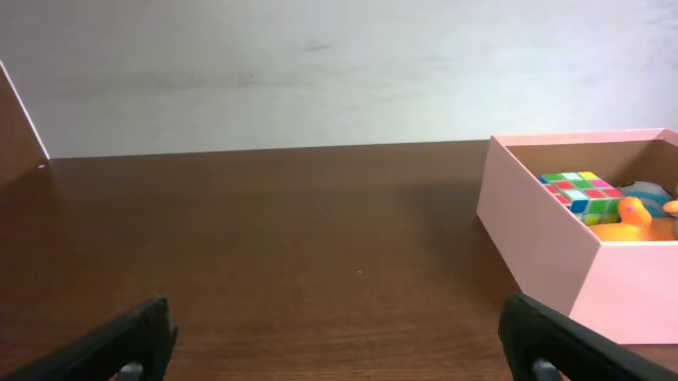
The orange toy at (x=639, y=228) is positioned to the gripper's right.
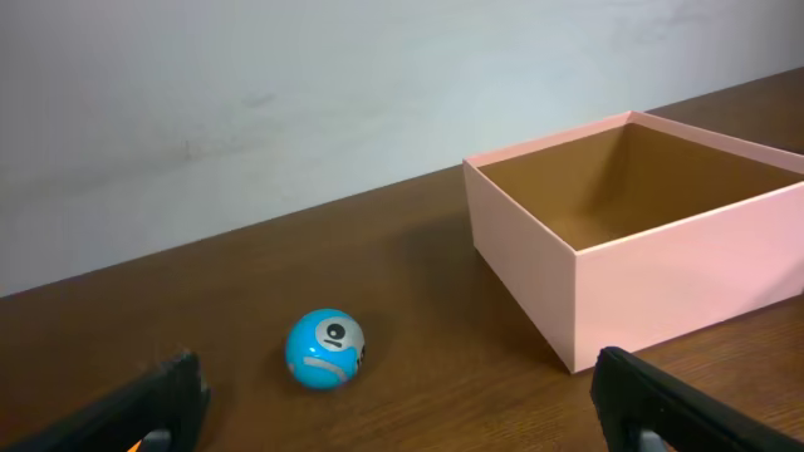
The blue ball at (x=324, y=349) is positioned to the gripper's left.
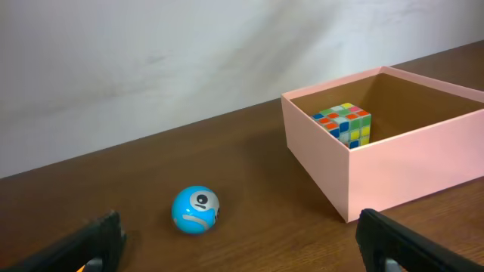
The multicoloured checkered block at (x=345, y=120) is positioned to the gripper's right.
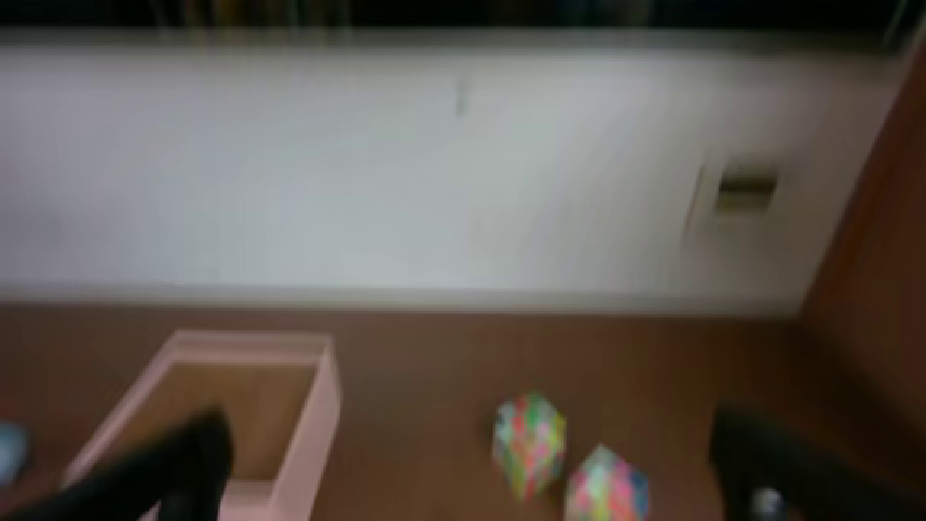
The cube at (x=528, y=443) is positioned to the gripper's right.
